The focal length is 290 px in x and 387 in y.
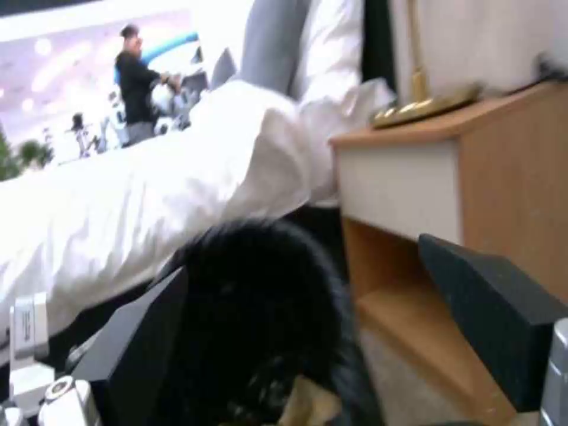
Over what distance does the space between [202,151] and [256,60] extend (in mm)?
356

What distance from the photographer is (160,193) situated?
67.5 cm

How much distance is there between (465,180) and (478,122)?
0.07 m

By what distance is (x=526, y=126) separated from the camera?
0.48 metres

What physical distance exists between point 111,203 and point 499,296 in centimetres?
72.3

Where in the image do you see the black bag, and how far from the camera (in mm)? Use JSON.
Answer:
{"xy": [254, 284], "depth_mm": 390}

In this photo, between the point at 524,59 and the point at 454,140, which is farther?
the point at 524,59

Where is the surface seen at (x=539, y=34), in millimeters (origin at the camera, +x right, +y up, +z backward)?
(508, 261, -574)

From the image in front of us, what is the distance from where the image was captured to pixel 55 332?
2.106 ft

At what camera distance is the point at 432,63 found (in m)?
0.81

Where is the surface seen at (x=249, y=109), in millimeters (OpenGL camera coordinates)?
(-79, 172, -669)

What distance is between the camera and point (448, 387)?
576 mm

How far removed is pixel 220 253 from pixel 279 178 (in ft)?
1.32

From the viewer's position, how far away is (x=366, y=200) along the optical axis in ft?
2.24

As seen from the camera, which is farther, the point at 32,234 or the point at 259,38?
the point at 259,38

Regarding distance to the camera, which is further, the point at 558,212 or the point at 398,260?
the point at 398,260

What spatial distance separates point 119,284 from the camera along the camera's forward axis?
66.1 cm

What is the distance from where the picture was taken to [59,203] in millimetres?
621
